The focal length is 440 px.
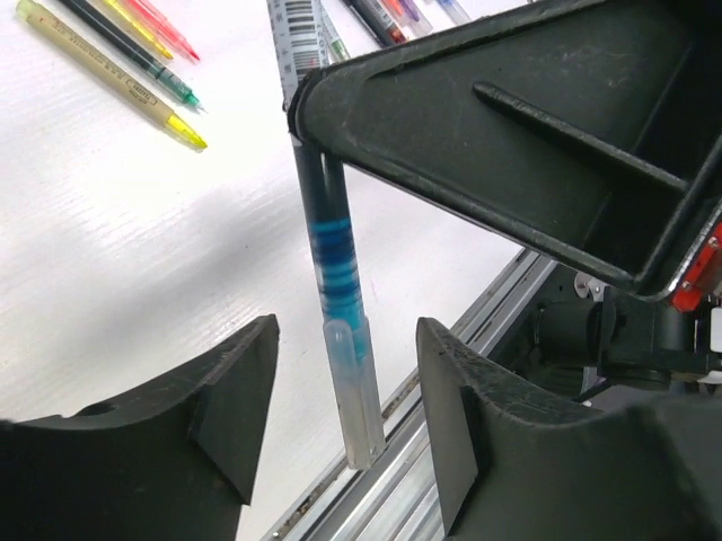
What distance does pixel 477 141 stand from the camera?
9.1 centimetres

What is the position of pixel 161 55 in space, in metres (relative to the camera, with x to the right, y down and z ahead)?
(-0.117, -0.128, 0.252)

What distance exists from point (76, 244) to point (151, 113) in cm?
8.3

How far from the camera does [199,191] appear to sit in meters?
0.263

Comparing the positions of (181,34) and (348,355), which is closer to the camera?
(348,355)

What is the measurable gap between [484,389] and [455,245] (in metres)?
0.316

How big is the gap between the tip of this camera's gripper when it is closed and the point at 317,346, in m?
0.161

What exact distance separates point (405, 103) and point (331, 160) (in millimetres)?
19

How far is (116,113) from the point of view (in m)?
0.239

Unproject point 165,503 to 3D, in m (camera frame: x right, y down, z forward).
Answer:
(-0.031, 0.035, 0.068)

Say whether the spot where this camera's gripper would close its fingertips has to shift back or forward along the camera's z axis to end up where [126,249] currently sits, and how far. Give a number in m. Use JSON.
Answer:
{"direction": "forward", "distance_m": 0.089}

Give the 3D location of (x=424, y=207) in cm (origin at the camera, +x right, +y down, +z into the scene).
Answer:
(5.1, -5.8, 37.0)

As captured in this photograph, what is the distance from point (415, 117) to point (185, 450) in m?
0.075

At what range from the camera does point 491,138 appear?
3.61 inches

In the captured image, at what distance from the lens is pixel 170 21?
0.259 m

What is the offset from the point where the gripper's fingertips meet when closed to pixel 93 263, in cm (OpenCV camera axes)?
(-13.6, -2.3, 7.9)

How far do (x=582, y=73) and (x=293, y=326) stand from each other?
0.774 feet

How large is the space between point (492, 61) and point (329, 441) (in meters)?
0.275

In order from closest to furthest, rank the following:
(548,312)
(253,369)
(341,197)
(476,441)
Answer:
(476,441) → (341,197) → (253,369) → (548,312)

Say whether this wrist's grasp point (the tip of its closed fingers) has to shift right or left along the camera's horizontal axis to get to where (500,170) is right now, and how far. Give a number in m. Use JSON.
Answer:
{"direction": "right", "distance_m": 0.035}

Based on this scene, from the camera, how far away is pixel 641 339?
13.29 inches

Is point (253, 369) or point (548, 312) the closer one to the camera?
point (253, 369)

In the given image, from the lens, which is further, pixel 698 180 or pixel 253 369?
pixel 253 369

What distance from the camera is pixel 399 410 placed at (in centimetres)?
34.5

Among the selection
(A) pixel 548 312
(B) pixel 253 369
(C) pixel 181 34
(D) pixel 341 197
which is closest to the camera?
(D) pixel 341 197

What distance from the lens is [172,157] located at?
0.836 ft

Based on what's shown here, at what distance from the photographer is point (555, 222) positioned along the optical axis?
0.101 meters
